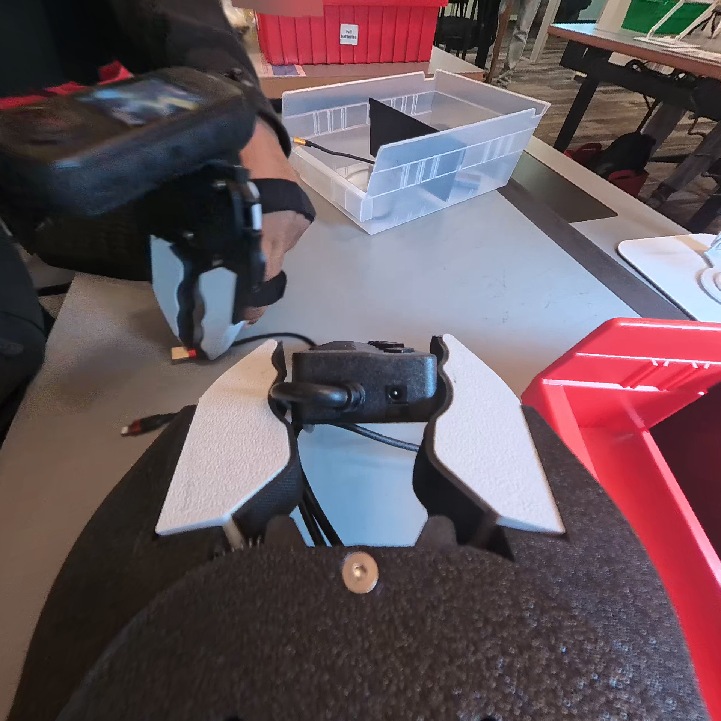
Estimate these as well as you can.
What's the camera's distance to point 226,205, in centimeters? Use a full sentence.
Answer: The range from the camera to point 226,205 is 17.5 cm.
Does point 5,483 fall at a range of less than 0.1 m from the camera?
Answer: nope
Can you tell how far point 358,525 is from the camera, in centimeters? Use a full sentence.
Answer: In camera coordinates, point 358,525 has a depth of 19.1 cm.
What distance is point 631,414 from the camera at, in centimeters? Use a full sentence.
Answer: Seen from the camera, point 631,414 lies at a depth of 21.5 cm.
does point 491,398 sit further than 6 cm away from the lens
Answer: yep
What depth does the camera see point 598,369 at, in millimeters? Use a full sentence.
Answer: Looking through the camera, point 598,369 is about 183 mm away.
